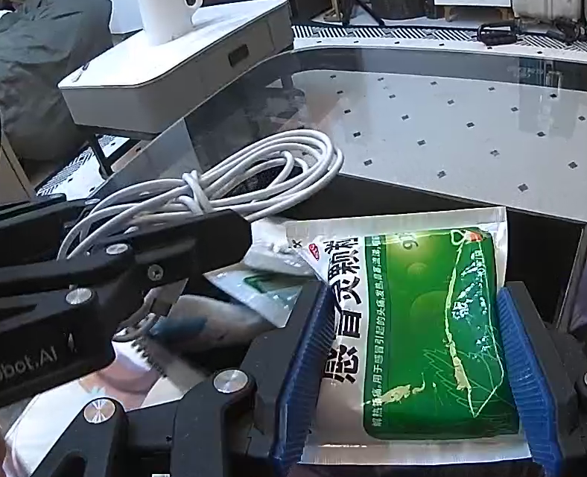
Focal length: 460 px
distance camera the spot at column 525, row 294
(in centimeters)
About 10.5 cm.
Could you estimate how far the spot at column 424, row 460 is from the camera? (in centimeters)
About 9.7 cm.
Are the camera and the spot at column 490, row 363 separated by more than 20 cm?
No.
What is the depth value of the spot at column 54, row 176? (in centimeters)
About 165.2 cm.
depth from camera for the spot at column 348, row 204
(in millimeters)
About 223 mm.
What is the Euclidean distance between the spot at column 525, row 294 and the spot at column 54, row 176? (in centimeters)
About 187.6 cm.
